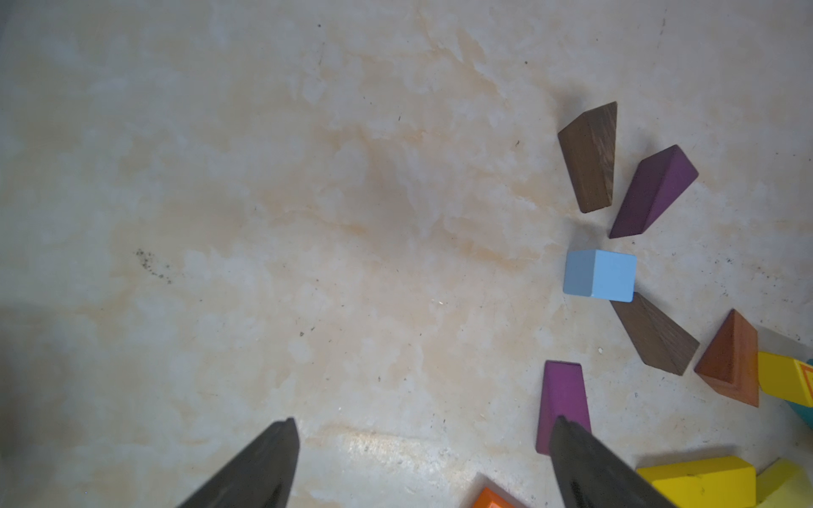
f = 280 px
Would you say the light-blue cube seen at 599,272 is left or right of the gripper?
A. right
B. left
A
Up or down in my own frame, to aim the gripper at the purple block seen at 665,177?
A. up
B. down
A
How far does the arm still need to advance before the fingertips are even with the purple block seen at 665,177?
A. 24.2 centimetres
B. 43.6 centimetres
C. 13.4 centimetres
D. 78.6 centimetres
C
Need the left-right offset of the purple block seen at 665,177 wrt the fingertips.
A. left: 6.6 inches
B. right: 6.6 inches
B
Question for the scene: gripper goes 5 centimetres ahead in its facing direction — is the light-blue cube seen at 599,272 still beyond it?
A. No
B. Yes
B
